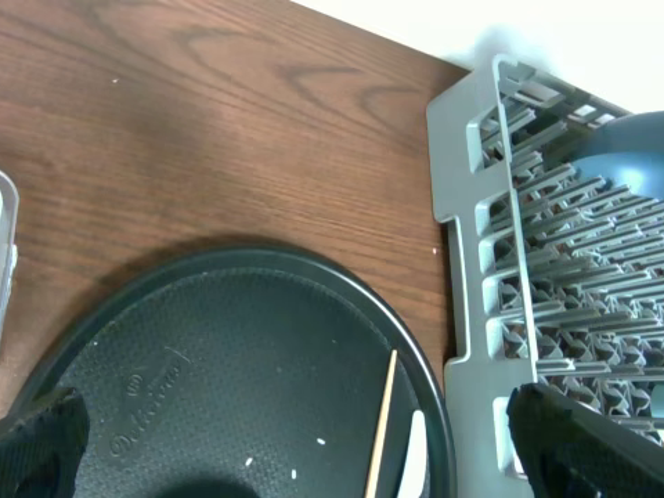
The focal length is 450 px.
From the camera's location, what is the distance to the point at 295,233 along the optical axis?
42.3cm

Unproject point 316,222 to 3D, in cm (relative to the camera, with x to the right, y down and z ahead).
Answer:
(-1.6, -2.6, 43.8)

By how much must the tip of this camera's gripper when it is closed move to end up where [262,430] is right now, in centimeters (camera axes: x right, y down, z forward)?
(-4.8, 11.1, 25.9)

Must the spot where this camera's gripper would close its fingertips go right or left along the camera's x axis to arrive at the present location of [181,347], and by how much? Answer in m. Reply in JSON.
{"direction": "left", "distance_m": 0.109}

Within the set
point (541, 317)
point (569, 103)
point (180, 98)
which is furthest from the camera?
point (569, 103)

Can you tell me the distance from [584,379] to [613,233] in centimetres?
17.2

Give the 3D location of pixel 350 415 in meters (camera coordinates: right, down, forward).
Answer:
(0.016, 0.146, 0.395)

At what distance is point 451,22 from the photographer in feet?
1.791

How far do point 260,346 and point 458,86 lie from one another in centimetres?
36.9

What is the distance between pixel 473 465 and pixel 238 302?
25.7cm

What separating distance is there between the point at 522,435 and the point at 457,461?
14.76 inches

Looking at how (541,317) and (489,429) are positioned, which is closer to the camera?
(489,429)

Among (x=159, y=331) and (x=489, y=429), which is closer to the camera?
(x=159, y=331)

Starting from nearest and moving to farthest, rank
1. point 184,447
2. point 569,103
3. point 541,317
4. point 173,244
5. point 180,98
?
1. point 184,447
2. point 173,244
3. point 180,98
4. point 541,317
5. point 569,103

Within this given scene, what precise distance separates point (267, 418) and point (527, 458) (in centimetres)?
29.6

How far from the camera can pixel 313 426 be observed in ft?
1.230

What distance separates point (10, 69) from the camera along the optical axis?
1.100 ft

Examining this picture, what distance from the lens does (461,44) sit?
582 mm

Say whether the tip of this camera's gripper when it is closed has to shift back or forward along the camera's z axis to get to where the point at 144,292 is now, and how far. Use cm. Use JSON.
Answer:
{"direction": "forward", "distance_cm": 23.8}

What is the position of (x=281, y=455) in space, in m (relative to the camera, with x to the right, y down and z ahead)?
(-0.041, 0.165, 0.356)

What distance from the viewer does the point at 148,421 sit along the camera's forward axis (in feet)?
1.036

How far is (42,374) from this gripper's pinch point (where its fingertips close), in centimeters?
26.5

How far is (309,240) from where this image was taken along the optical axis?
16.87 inches

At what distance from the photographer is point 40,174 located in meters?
0.325

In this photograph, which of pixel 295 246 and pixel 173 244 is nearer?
pixel 173 244

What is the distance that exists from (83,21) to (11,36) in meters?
0.060

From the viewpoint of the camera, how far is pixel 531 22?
1.804 ft
